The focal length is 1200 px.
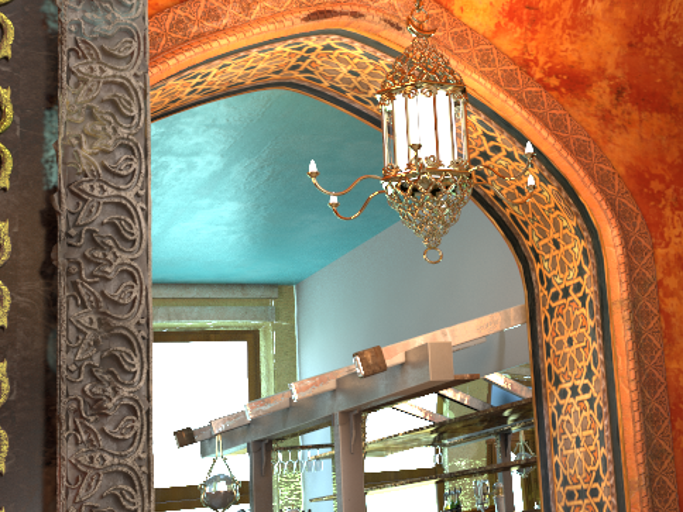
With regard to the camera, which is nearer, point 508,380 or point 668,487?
point 668,487

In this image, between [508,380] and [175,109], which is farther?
[508,380]

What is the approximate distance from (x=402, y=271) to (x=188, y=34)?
564 cm

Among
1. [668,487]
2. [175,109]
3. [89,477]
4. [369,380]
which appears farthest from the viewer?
[369,380]

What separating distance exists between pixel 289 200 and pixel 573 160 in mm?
4254

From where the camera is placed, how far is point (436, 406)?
1127cm

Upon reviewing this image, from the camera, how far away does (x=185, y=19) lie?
22.9ft

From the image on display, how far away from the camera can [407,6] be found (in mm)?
7385

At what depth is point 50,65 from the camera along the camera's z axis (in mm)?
3360

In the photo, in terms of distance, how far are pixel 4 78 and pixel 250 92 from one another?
16.6 ft

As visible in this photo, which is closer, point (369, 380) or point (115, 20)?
point (115, 20)

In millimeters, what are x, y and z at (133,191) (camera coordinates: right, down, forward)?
(-498, -163, 3241)

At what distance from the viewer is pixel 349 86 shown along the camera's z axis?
321 inches

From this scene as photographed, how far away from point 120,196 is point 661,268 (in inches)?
208

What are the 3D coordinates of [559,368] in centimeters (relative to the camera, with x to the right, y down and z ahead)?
(151, 78, 821)

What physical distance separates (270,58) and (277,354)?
7720 mm

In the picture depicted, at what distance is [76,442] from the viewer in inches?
121

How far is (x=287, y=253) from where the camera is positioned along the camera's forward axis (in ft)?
44.4

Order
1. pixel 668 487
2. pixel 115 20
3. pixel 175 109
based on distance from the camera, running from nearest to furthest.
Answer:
1. pixel 115 20
2. pixel 668 487
3. pixel 175 109

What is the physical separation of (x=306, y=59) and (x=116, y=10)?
15.1 ft

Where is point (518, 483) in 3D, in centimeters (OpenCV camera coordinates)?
(147, 186, 976)

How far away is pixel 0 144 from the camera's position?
3261 mm

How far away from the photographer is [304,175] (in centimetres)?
1066
